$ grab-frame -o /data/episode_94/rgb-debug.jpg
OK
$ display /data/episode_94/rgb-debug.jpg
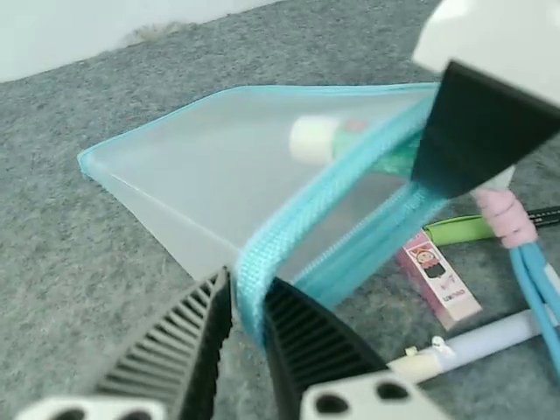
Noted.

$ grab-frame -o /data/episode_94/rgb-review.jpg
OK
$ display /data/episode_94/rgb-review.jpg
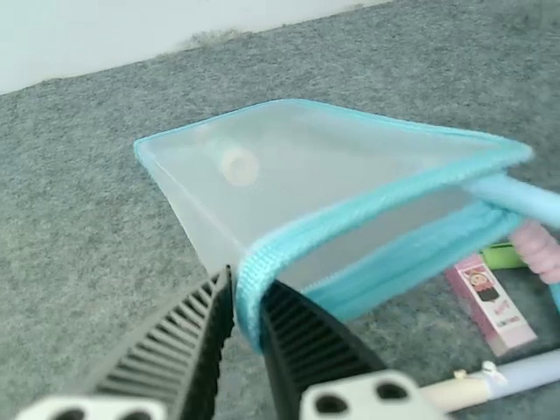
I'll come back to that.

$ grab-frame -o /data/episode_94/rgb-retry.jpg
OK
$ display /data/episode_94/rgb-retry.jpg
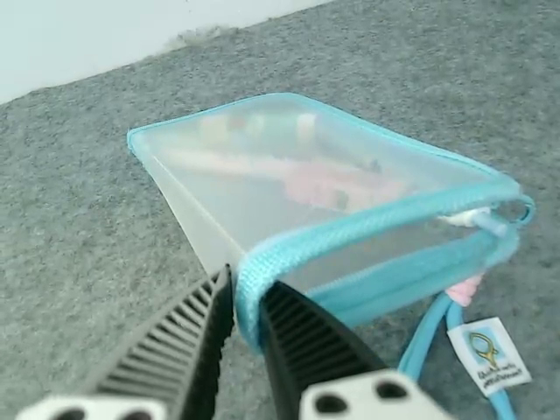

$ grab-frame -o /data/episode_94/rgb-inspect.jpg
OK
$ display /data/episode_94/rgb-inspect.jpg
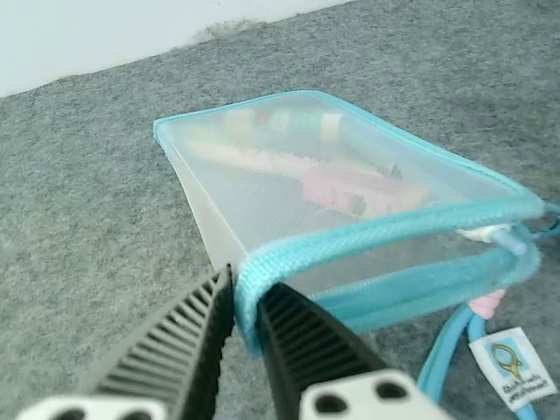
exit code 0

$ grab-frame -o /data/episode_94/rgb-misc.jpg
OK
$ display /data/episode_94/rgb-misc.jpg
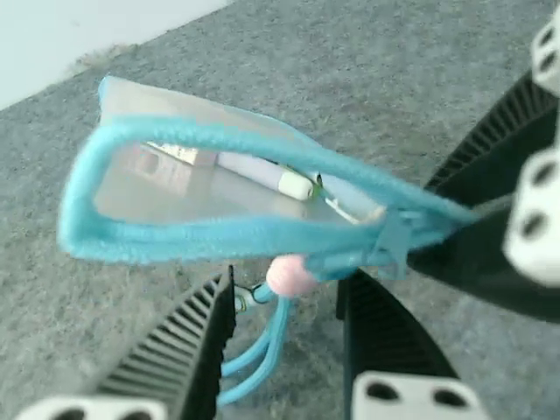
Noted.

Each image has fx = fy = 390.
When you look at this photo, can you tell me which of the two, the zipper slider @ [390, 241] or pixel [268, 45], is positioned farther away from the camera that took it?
Pixel [268, 45]
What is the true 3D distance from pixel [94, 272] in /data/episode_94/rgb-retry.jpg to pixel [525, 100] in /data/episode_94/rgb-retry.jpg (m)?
0.275 m
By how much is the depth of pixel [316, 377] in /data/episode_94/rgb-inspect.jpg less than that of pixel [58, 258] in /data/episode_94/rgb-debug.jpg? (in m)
0.143 m
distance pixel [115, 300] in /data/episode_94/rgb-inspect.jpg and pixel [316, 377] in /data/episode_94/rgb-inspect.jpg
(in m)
0.158 m
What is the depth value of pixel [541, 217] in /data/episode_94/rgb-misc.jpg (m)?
0.072 m
